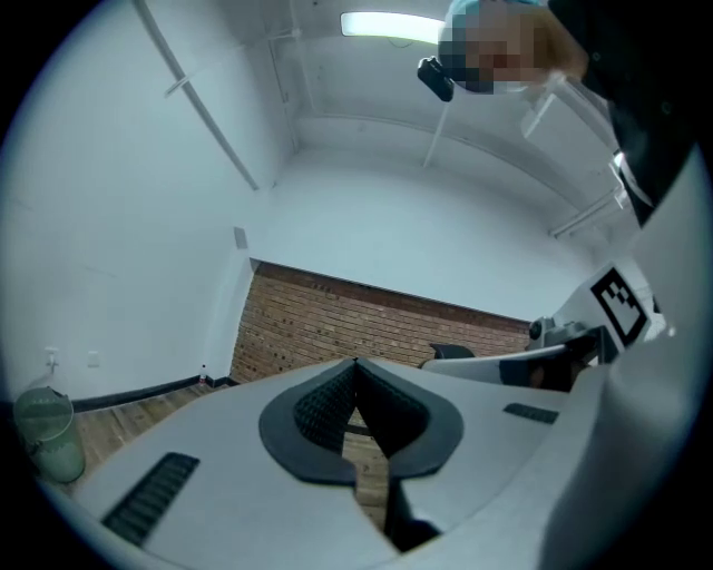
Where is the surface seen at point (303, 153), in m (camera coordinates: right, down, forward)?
(-0.620, -1.591, 1.742)

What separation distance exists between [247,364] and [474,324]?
220.3 centimetres

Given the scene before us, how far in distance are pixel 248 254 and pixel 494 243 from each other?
246.6cm

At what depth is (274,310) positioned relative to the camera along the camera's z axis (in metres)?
1.481

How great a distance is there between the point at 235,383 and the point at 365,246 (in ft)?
6.022

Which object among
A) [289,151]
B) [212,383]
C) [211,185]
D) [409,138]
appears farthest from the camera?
[289,151]

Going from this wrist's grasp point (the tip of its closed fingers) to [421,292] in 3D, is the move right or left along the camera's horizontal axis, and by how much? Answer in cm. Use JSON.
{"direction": "right", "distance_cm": 56.1}

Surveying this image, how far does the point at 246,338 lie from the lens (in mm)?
1418

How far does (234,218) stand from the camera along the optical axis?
1278 millimetres

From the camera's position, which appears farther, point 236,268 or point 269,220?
point 269,220

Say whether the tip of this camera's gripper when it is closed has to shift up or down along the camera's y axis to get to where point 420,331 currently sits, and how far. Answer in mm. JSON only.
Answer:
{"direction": "down", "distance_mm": 390}

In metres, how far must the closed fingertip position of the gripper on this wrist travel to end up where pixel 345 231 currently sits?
1.470

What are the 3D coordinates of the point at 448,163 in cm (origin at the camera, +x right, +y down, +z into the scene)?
(108.1, -135.7, 154.3)

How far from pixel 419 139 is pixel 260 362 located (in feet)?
8.978

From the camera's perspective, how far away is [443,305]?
57.10 inches

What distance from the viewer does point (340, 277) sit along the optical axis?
4.581 ft

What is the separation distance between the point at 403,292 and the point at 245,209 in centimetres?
164.2

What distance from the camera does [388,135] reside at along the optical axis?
56.51 inches

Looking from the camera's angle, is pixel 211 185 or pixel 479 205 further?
pixel 479 205

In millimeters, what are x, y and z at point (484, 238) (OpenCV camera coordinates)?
(1335, -438, 1451)

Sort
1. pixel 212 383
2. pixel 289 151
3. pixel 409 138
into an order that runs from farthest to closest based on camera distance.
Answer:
pixel 289 151
pixel 409 138
pixel 212 383

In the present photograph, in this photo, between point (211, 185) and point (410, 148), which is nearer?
point (211, 185)

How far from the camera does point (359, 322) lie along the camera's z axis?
56.70 inches

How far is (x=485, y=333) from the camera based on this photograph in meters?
1.372

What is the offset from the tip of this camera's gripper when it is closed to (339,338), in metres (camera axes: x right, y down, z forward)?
(-0.134, 0.447, 1.301)

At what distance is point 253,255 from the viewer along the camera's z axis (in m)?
1.458

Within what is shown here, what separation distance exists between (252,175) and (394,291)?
1.661 meters
